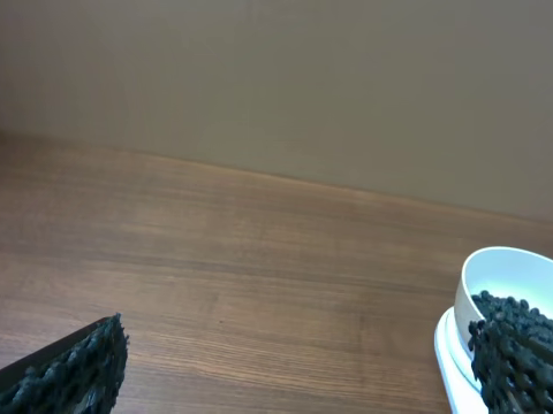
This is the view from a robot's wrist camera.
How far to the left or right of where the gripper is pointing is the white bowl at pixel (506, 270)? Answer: right: 8.7 in
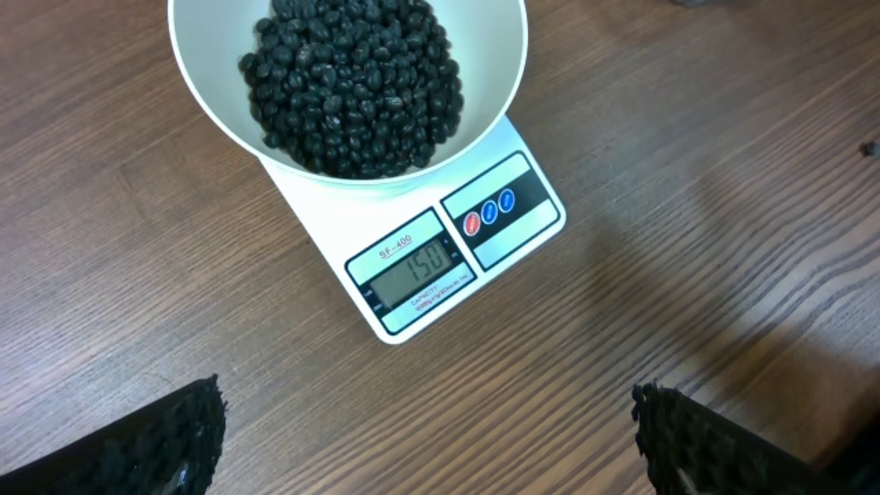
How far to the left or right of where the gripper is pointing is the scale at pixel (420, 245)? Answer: left: 0.5 in
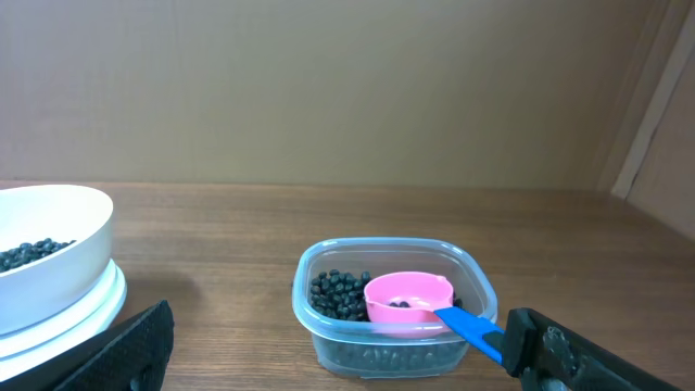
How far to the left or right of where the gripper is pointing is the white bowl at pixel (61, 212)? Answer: left: 11.6 in
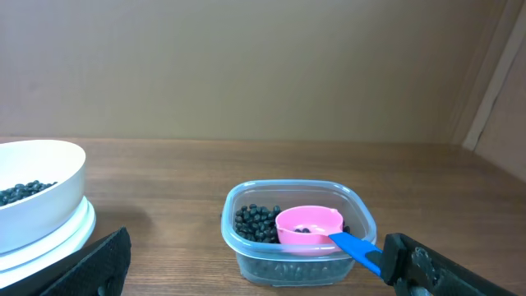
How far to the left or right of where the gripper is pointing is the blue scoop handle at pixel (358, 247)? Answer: right: 3.3 in
